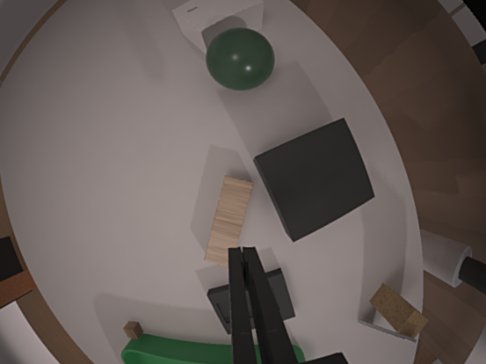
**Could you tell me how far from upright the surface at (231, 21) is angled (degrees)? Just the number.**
0

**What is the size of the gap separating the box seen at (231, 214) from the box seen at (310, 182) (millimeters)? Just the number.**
9

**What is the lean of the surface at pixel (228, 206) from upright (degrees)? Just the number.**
90

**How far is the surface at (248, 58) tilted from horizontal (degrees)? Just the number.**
37

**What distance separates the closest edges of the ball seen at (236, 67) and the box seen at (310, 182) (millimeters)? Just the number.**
61

